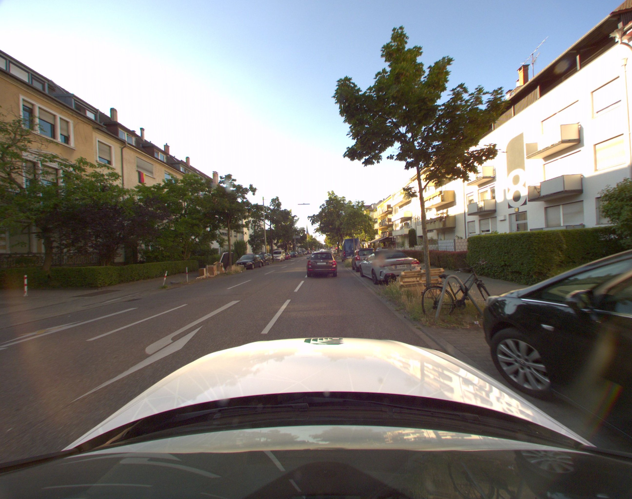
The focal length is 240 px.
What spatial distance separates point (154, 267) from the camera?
15502 mm

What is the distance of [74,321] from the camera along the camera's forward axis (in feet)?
20.5

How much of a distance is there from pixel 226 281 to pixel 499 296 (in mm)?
13119

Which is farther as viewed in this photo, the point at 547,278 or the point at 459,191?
the point at 459,191

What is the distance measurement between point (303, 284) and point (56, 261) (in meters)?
15.9

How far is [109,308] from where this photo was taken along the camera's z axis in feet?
25.9

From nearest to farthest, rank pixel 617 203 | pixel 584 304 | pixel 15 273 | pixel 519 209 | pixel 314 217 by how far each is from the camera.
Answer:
pixel 584 304 < pixel 617 203 < pixel 15 273 < pixel 519 209 < pixel 314 217

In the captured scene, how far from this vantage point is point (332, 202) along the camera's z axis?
37.0 m

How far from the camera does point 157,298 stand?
30.5 feet

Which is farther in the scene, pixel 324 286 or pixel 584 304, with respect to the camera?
pixel 324 286

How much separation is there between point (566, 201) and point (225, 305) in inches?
752

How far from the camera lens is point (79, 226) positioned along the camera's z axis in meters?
11.3

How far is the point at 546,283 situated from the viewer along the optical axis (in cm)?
217

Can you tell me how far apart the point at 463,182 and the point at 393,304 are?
380 cm

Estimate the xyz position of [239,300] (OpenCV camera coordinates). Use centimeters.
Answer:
(-258, 165, 751)

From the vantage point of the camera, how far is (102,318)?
6312mm

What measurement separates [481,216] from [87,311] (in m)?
26.7

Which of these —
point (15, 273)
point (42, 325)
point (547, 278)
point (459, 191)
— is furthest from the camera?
point (459, 191)

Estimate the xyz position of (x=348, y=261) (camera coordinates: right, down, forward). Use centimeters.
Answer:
(247, 116, 2093)

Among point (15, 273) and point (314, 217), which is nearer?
point (15, 273)

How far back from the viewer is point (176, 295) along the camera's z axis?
9.62m

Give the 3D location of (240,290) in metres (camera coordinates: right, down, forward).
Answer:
(-3.27, 1.71, 9.71)

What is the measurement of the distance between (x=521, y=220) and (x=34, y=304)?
90.4 ft
